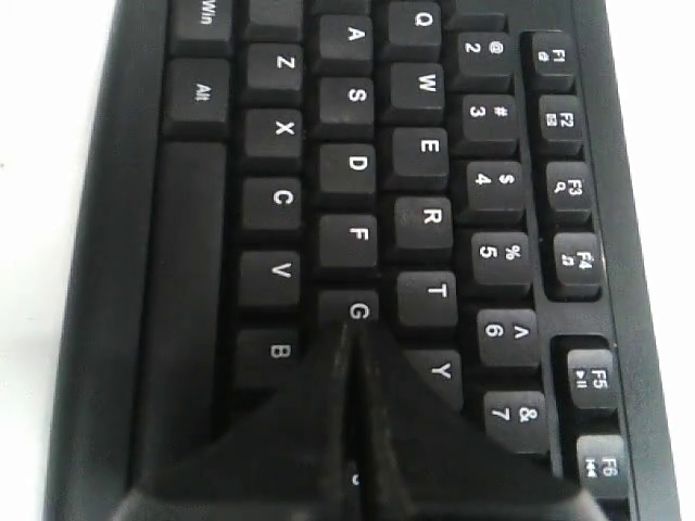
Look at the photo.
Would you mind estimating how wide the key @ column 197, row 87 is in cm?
Approximately 1.7 centimetres

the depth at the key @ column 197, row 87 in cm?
Approximately 14.2 centimetres

